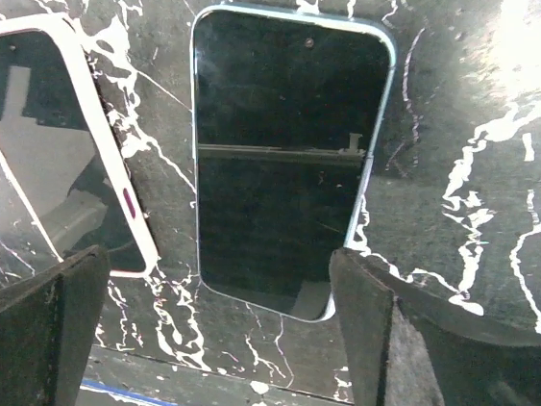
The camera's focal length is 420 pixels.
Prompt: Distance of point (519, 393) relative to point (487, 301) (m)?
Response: It comes to 0.164 m.

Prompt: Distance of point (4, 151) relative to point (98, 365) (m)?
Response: It comes to 0.230 m.

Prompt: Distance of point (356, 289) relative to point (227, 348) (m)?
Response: It comes to 0.192 m.

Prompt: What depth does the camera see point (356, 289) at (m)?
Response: 0.122 m.

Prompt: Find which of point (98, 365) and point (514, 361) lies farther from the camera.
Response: Point (98, 365), by depth.

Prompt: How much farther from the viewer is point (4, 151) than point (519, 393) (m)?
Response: Point (4, 151) sits 0.165 m further back.

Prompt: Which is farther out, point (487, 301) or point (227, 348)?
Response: It would be point (227, 348).

